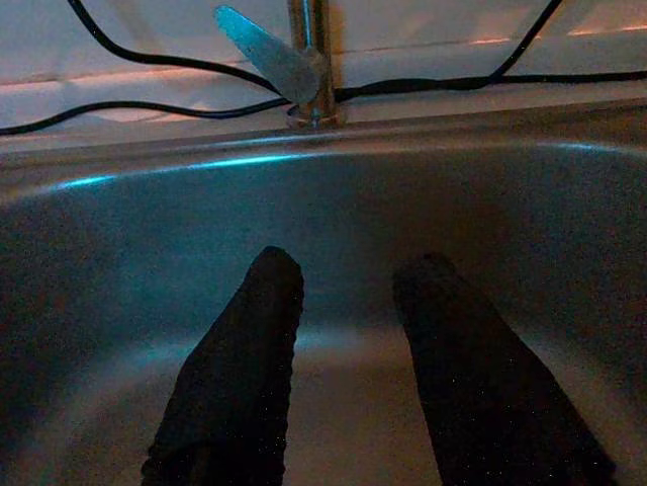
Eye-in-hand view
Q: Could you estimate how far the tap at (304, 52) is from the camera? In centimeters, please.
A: 25.9 centimeters.
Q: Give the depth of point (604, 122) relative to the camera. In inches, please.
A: 10.6 inches.
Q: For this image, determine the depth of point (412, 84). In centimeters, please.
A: 32.9 centimeters.
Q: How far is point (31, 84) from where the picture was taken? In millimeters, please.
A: 328 millimeters.
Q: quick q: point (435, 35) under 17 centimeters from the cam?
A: No.
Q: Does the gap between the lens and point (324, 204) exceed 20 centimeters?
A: Yes.
